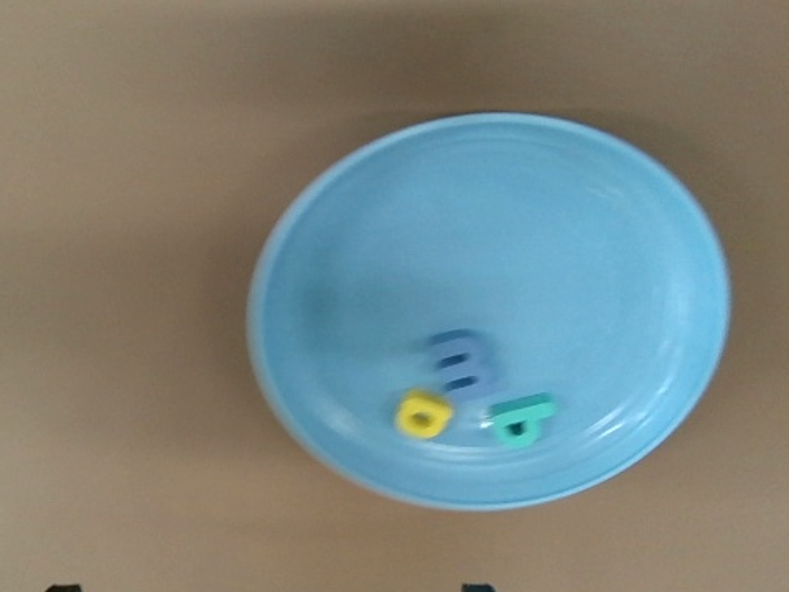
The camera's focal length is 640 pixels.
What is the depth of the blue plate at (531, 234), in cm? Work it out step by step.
Real size: about 19.3 cm
Edge pixels: (249, 311), (727, 311)
Size in pixels = 727 - 249 = 478 px
Distance from the camera = focal length * real size / size in pixels = 640 * 19.3 / 478 = 25.8 cm
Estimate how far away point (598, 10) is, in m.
0.224
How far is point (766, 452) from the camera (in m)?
0.315
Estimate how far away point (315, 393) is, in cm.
31.2
